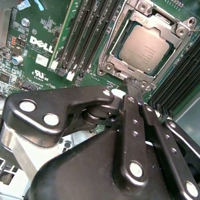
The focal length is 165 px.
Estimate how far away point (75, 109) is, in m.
0.091
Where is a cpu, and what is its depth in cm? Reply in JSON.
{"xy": [144, 52], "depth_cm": 17.3}
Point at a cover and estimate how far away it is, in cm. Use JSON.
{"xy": [110, 52], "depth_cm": 17.7}
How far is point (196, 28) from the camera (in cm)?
16.7
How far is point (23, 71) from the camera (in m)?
0.198
